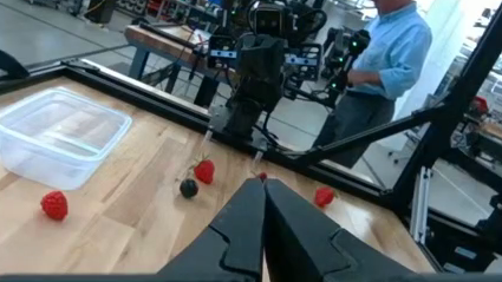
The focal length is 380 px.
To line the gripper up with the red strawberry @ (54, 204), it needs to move eighteen centimetres to the left.
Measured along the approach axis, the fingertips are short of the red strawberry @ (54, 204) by twenty-two centimetres.
